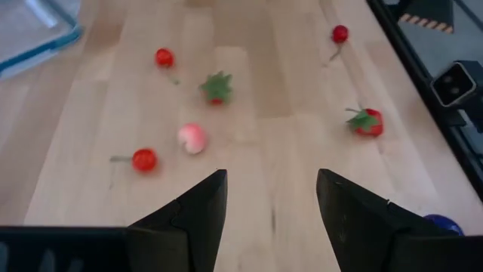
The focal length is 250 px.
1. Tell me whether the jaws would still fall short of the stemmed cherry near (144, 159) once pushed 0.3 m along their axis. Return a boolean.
false
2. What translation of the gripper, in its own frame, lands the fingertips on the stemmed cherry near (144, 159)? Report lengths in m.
left by 0.111 m / down by 0.048 m / forward by 0.127 m
